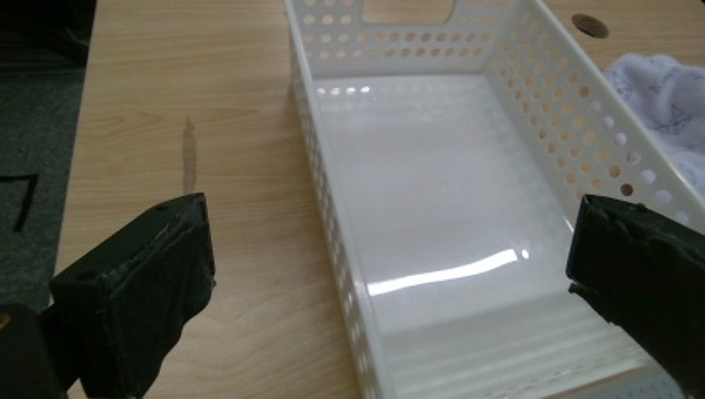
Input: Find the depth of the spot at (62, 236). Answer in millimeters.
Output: 215 millimeters.
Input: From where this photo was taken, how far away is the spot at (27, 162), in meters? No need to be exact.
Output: 0.93 meters.
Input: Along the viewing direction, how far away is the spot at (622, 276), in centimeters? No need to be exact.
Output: 7 centimeters.
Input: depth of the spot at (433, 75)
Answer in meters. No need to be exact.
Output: 0.35 meters.
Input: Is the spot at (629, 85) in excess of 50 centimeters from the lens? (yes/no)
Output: No.
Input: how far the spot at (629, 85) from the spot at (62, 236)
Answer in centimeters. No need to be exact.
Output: 48 centimeters.
